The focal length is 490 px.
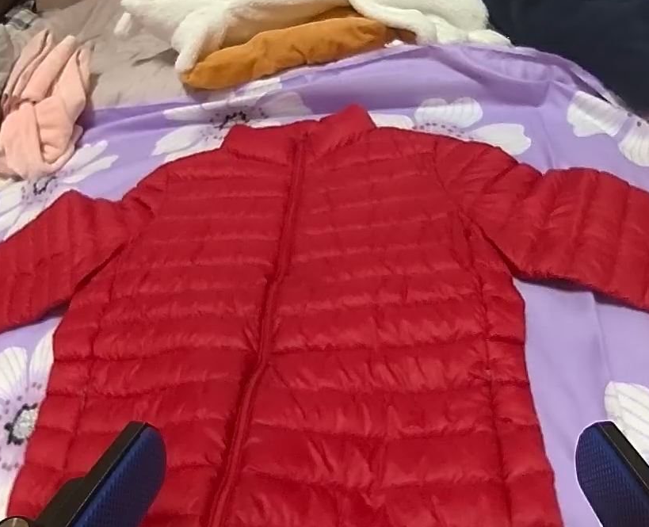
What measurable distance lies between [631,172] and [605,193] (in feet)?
0.343

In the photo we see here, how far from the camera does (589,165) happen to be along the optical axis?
1.588ft

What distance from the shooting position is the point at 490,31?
23.81 inches

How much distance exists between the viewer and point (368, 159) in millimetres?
525

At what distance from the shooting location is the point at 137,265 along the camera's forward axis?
46.1 centimetres

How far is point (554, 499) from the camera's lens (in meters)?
0.244

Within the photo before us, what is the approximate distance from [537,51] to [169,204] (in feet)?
1.633

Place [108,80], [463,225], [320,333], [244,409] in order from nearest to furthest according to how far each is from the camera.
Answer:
[244,409], [320,333], [463,225], [108,80]

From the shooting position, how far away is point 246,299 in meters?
0.398

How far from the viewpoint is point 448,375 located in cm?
32.2

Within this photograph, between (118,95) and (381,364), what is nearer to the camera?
(381,364)

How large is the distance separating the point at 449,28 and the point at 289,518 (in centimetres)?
63.0

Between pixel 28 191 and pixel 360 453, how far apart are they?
2.305ft

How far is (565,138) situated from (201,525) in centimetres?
55.7

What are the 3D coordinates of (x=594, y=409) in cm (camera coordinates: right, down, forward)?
(18.5, 10.0, 28.9)

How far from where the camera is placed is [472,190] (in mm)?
453

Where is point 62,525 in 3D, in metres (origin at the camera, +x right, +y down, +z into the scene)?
(-0.049, 0.046, 0.070)

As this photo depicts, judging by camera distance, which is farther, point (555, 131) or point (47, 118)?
point (47, 118)

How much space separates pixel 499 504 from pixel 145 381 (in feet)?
0.890

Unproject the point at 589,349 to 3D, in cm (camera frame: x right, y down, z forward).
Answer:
(19.7, 6.3, 32.2)

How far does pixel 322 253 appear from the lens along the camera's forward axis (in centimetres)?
43.5

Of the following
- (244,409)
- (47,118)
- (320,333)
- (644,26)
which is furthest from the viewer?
(47,118)

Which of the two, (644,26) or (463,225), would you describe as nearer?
(463,225)
